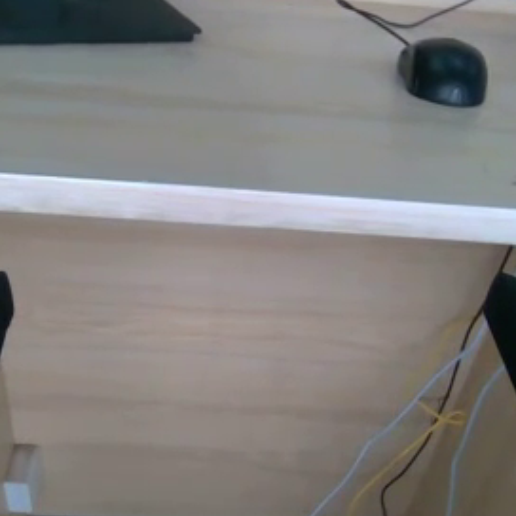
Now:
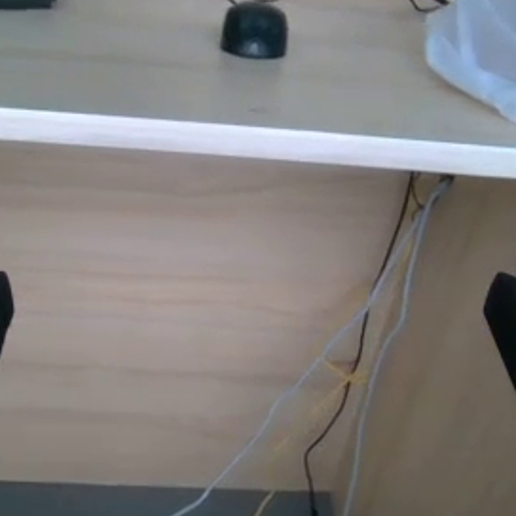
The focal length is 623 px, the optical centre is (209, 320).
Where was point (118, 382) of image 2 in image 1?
[191, 418]
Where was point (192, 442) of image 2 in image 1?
[263, 478]
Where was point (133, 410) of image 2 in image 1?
[204, 447]
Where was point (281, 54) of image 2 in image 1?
[481, 100]
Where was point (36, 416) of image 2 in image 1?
[102, 453]
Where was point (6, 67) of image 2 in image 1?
[201, 126]
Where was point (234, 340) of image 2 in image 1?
[317, 375]
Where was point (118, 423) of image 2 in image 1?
[187, 460]
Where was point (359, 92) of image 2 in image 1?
out of view
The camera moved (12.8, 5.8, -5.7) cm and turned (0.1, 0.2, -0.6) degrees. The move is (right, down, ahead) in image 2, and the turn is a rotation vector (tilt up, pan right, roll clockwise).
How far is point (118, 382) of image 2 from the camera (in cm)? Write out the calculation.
Match in image 1: (191, 418)
Lens distortion: small
With the camera's turn undone = (191, 418) rotated by (-0.1, -0.2, 0.6) degrees = (188, 419)
Disparity in x = 188 - 118 = 70 px
Pixels from centre = 188 - 209 = -21 px
Depth = (focal length × move right - pixels from centre × move ahead) / disparity = (623 × 12.8 - (-21) × (-5.7)) / 70 = (7974.4 - 119.7) / 70 = 7854.7 / 70 = 112.2 cm
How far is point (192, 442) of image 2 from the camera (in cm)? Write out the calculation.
Match in image 1: (263, 478)
Lens distortion: small
With the camera's turn undone = (263, 478) rotated by (-0.1, -0.2, 0.6) degrees = (259, 480)
Disparity in x = 259 - 192 = 67 px
Pixels from centre = 259 - 209 = 50 px
Depth = (focal length × move right - pixels from centre × move ahead) / disparity = (623 × 12.8 - 50 × (-5.7)) / 67 = (7974.4 - (-285)) / 67 = 8259.4 / 67 = 123.3 cm
